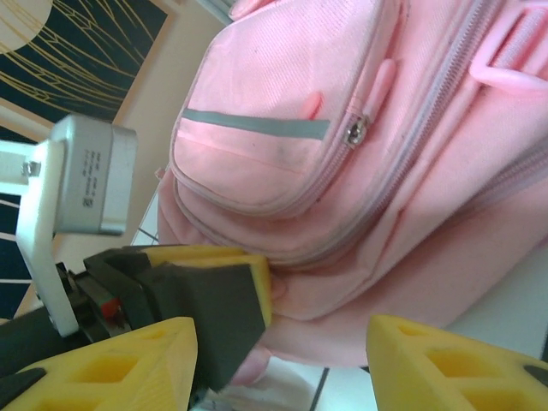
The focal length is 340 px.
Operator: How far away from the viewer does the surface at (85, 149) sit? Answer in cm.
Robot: 11.7 centimetres.
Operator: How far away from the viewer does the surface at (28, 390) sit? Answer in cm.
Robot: 5.8 centimetres.
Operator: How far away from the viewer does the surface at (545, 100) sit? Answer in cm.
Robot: 11.9 centimetres.
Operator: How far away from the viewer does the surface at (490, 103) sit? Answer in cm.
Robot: 13.2 centimetres.
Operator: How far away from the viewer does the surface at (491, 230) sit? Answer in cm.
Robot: 15.1 centimetres.
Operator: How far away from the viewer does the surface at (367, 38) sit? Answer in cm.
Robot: 15.8 centimetres.
